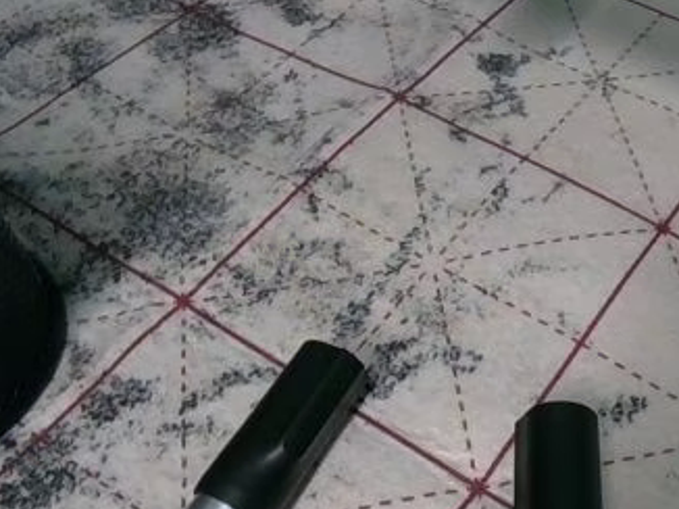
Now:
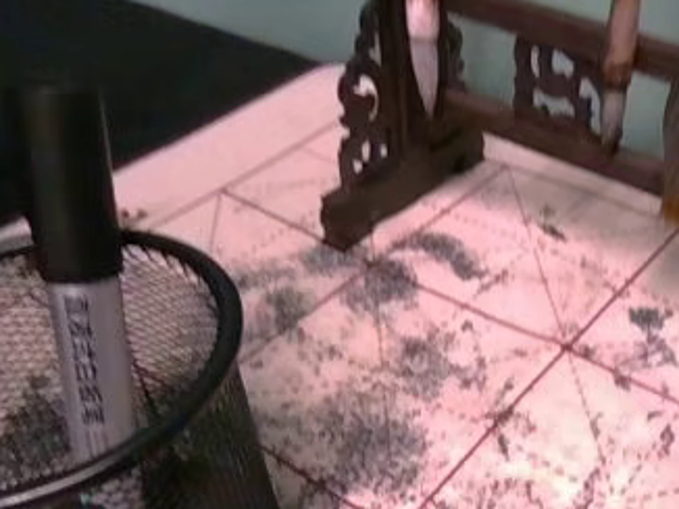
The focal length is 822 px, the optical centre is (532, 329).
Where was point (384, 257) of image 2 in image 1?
[204, 1]
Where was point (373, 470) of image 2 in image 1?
[164, 233]
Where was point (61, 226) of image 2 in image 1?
out of view
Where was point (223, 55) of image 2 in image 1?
out of view
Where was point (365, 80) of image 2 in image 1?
out of view
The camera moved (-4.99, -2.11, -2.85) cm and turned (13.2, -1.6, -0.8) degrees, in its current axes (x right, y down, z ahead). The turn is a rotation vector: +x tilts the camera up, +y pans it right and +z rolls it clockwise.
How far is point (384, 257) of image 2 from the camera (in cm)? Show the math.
In image 1: (204, 1)
Lens distortion: small
Without the rotation = (204, 1) rotated by (-13.2, 1.6, 0.8) degrees = (252, 204)
Shift in x = 252 - 384 = -132 px
Pixels from centre = 252 - 532 = -280 px
Depth = (focal length * move right - pixels from centre * move ahead) / shift = (822 * (-4.99) - (-280) * (-2.85)) / (-132) = (-4101.78 - 798) / (-132) = -4899.78 / (-132) = 37.1 cm
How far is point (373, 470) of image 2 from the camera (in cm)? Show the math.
In image 1: (164, 233)
Lens distortion: small
Without the rotation = (164, 233) rotated by (-13.2, 1.6, 0.8) degrees = (192, 418)
Shift in x = 192 - 373 = -181 px
Pixels from centre = 192 - 532 = -340 px
Depth = (focal length * move right - pixels from centre * move ahead) / shift = (822 * (-4.99) - (-340) * (-2.85)) / (-181) = (-4101.78 - 969) / (-181) = -5070.78 / (-181) = 28.0 cm
